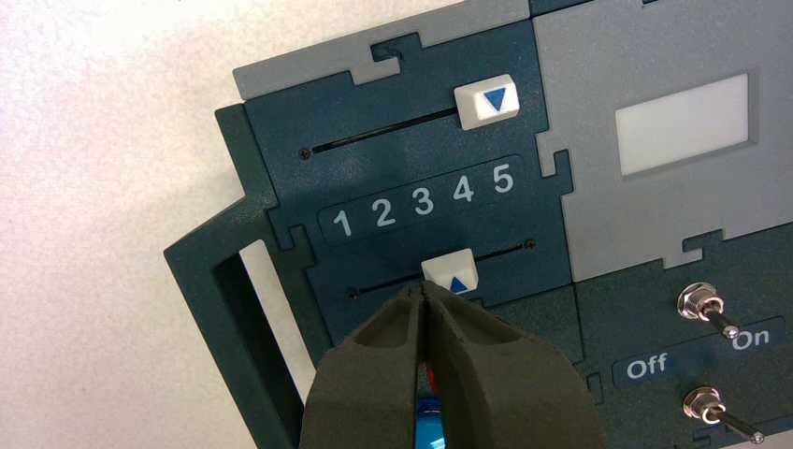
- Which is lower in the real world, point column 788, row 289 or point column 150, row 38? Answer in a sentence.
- The one that's lower is point column 150, row 38.
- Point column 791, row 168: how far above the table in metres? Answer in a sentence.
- Relative to the table, the height of point column 791, row 168 is 0.085 metres.
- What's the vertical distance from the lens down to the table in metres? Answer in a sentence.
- The lens's height over the table is 0.228 metres.
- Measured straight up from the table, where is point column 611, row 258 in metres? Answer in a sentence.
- Relative to the table, the height of point column 611, row 258 is 0.086 metres.
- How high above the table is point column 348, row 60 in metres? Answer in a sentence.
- Point column 348, row 60 is 0.087 metres above the table.
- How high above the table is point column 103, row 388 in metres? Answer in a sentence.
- Relative to the table, the height of point column 103, row 388 is 0.000 metres.
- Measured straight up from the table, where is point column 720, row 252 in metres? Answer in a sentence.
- Relative to the table, the height of point column 720, row 252 is 0.085 metres.
